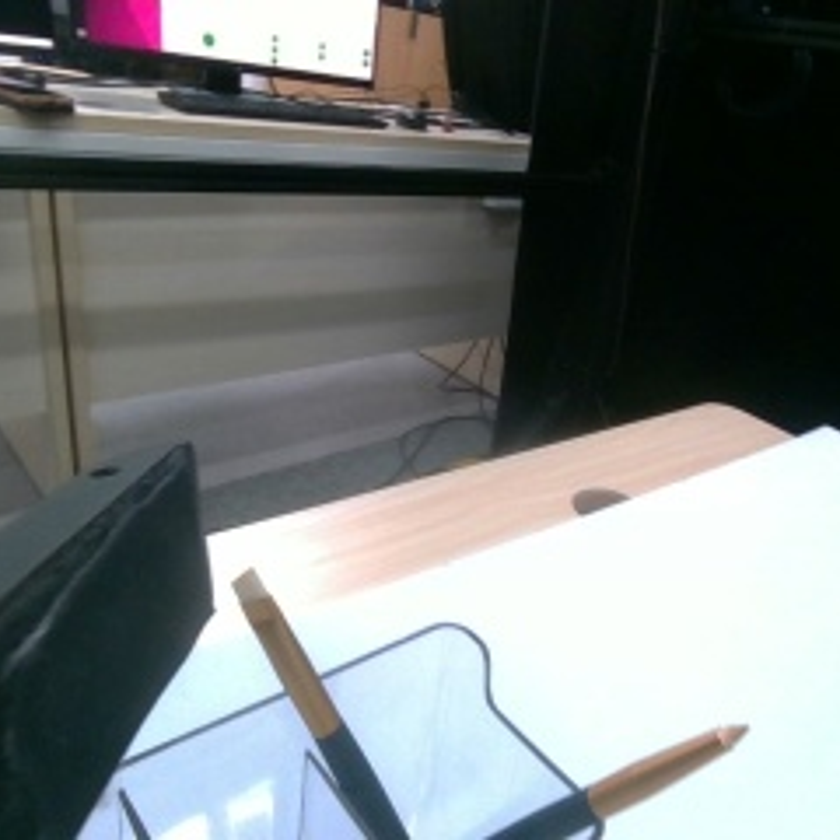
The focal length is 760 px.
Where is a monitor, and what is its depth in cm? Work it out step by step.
Pixel: (295, 40)
Endpoints: (61, 47), (372, 47)
Size in pixels = 372 − 61 = 311 px
Real size ≈ 62.4 cm
Depth = focal length × real size / size in pixels = 760 × 62.4 / 311 = 152.5 cm
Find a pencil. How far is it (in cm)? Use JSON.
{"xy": [362, 792], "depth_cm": 16.2}
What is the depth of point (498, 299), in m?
2.006
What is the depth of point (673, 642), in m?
0.364
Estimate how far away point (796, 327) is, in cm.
139.1
